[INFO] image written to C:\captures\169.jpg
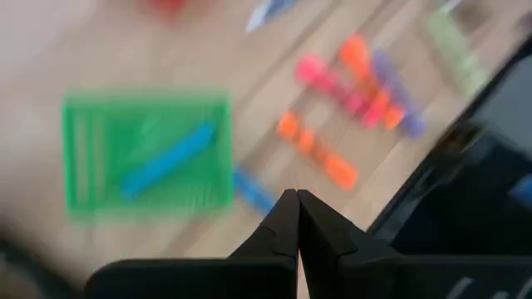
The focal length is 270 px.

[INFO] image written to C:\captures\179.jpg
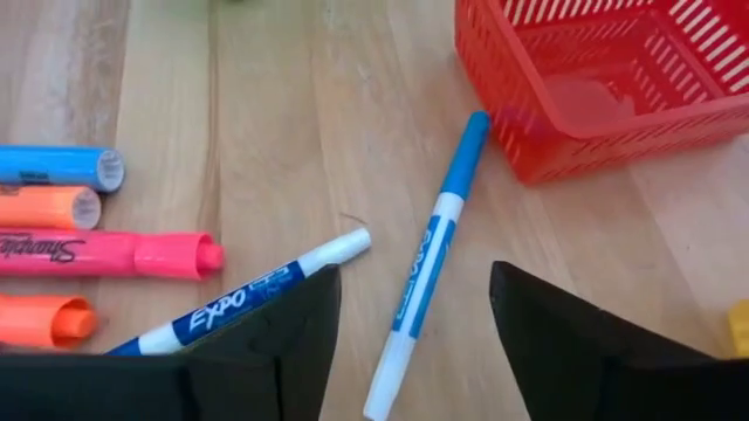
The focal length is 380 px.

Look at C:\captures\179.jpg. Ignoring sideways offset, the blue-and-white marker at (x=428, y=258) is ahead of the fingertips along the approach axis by 3 centimetres.
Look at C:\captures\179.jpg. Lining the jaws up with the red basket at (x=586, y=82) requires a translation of 9 centimetres right and 5 centimetres up.
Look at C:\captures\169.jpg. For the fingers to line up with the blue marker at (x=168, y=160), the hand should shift 12 centimetres left.
